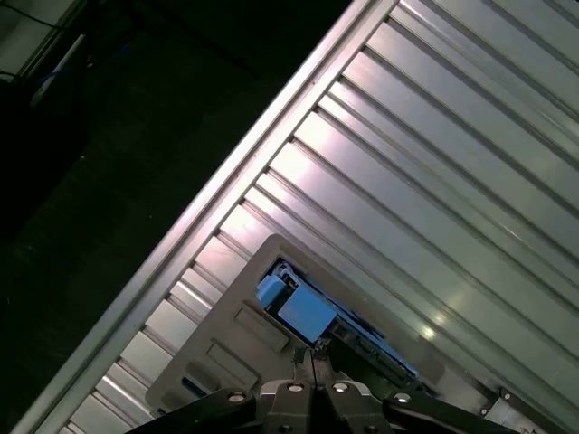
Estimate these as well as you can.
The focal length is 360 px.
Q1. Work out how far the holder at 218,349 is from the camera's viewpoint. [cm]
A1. 33.6 centimetres, roughly.

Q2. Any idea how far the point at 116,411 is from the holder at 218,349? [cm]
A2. About 12.4 centimetres, straight-line.

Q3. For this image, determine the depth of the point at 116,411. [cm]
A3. The point at 116,411 sits about 34.9 centimetres away.

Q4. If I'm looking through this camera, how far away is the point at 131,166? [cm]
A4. It's roughly 116.3 centimetres from the lens.

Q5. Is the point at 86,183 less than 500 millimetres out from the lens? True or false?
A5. false

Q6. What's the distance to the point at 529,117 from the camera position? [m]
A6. It's roughly 0.360 metres from the lens.

